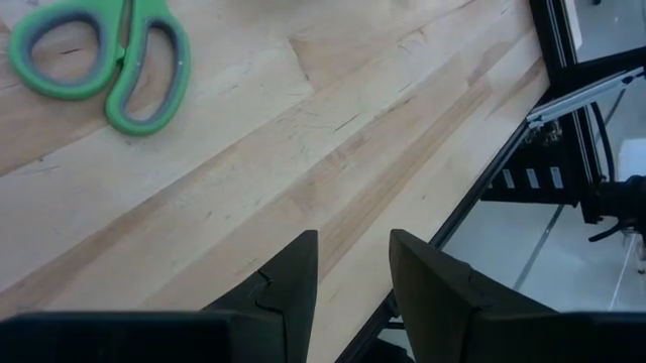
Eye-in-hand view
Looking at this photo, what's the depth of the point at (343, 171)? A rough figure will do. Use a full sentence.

The depth of the point at (343, 171) is 269 mm.

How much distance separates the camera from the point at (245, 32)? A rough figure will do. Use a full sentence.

The z-distance from the camera to the point at (245, 32) is 219 mm.

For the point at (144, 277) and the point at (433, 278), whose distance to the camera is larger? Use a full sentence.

Comparing how far the point at (144, 277) and the point at (433, 278) are from the camera, the farther is the point at (144, 277).

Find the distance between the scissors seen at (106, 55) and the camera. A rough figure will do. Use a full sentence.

The scissors seen at (106, 55) is at a depth of 168 mm.

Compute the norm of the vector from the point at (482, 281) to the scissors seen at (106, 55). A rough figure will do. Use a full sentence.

Between the point at (482, 281) and the scissors seen at (106, 55), the distance is 198 mm.

